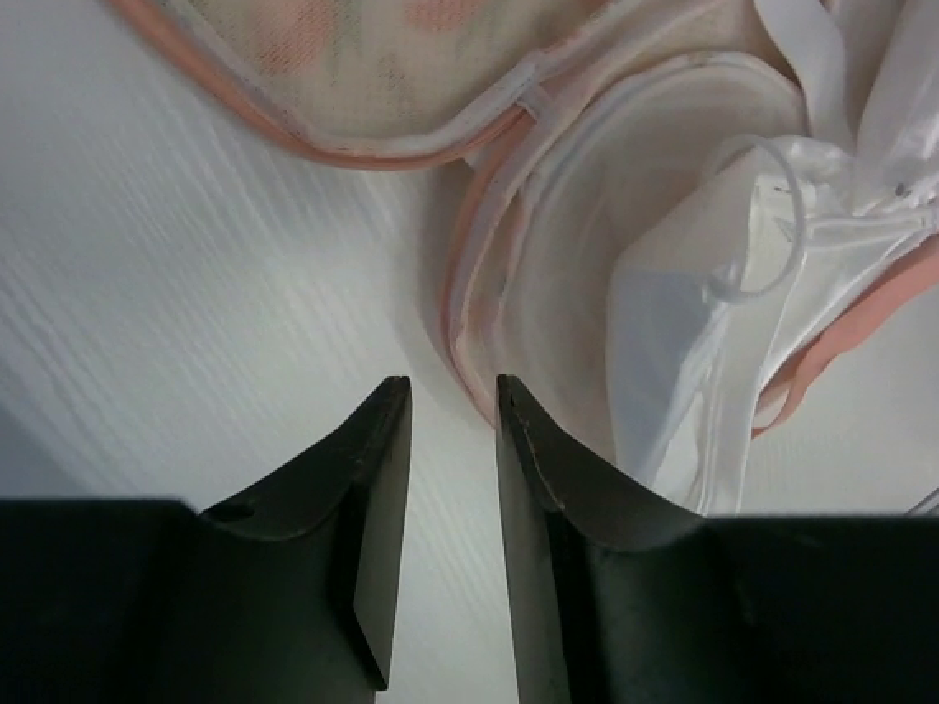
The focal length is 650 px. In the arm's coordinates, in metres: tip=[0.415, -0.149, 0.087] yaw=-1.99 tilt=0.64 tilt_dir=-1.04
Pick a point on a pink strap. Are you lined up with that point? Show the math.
Pink strap: at (938, 258)
Going straight down, the gripper lands at: (367, 298)
Offset right in the picture: about 0.300 m
Offset up in the picture: about -0.022 m, after correcting for the viewing angle (in raw pixels, the point is above the landing spot)
Picture right, in the arm's axes = (cos(yaw), sin(yaw)) = (cos(-1.99), sin(-1.99)) = (-0.407, -0.913)
Picture up, in the arm's axes = (-sin(yaw), cos(yaw)) = (0.913, -0.407)
Move = offset right * picture right + offset up * picture up = 0.300 * (-0.407, -0.913) + (-0.022) * (0.913, -0.407) = (-0.142, -0.265) m
Target = tip + move = (0.415, -0.149) + (-0.142, -0.265) = (0.273, -0.414) m
Length of the move = sqrt((-0.142)^2 + (-0.265)^2) = 0.301 m
Lined up (within 0.02 m)? 0.301 >= 0.02, so no
